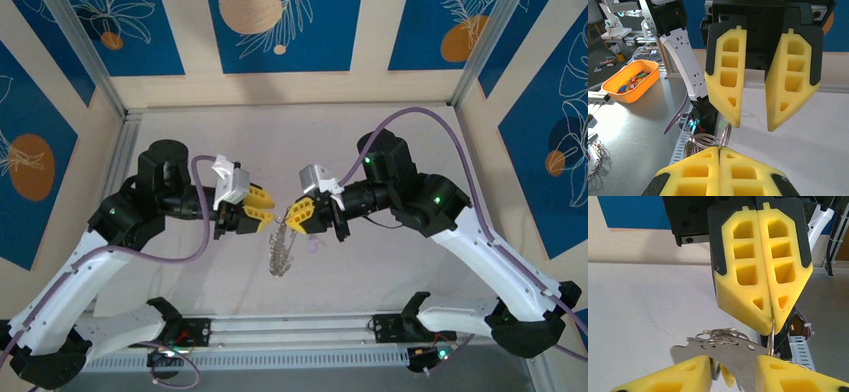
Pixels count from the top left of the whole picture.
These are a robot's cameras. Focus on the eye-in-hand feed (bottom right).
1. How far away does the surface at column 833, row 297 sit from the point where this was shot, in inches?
The surface at column 833, row 297 sits about 26.8 in away.
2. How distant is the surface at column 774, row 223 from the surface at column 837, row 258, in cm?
Roughly 106.8 cm in a straight line.
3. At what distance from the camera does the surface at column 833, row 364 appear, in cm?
Looks like 51.3 cm.
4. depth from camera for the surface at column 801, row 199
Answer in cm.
Roughly 14.3 cm.
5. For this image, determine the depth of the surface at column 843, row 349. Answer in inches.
Estimated at 21.3 in.
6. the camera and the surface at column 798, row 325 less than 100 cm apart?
yes
